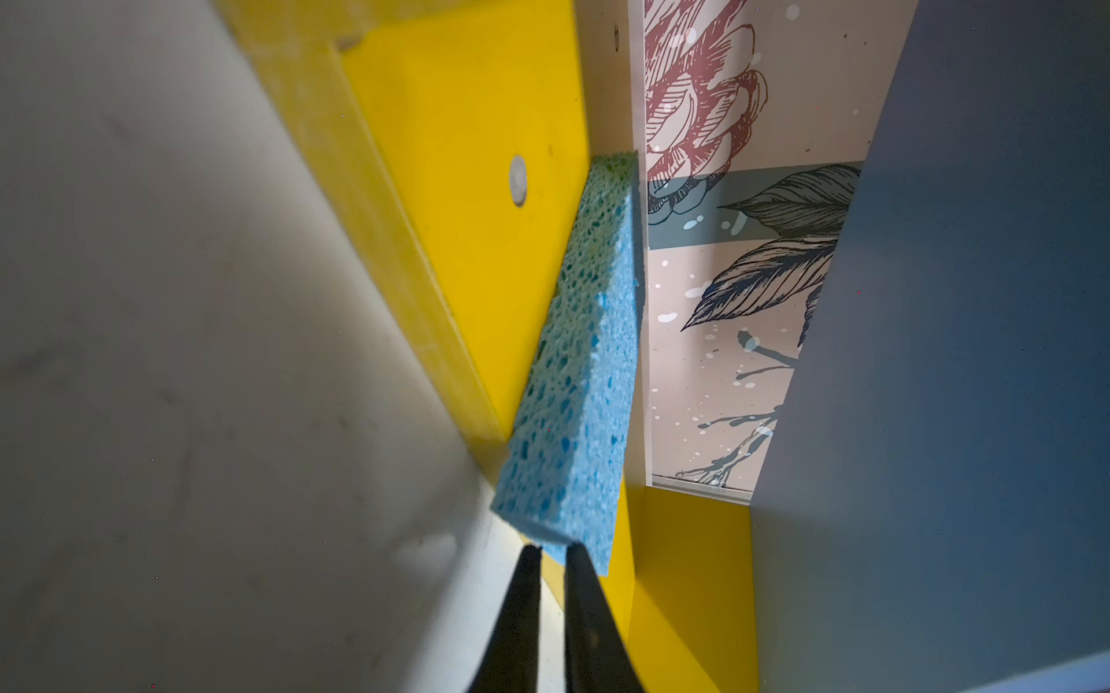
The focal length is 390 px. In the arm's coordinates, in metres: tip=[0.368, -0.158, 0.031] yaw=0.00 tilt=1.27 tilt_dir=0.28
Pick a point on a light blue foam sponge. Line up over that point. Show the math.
Light blue foam sponge: at (557, 496)
Spot straight below the gripper: (472, 544)
Error right in the image ≈ -0.007 m, ignoring height (the point only appears right of the landing spot because of the viewpoint)
Error up in the image ≈ 0.021 m
Image right, in the arm's axes = (cos(yaw), sin(yaw)) = (cos(0.00), sin(0.00)) = (1.000, 0.000)
Image up, in the arm's axes = (-sin(yaw), cos(yaw)) = (0.000, 1.000)
Move = error right × image right + error up × image up = -0.007 × (1.000, 0.000) + 0.021 × (0.000, 1.000) = (-0.007, 0.021) m
Goal = tip + move = (0.368, -0.158) + (-0.007, 0.021) = (0.361, -0.137) m
Length of the move = √((-0.007)² + 0.021²) = 0.022 m
Lined up already (within 0.02 m)? 0.022 ≥ 0.02, so no
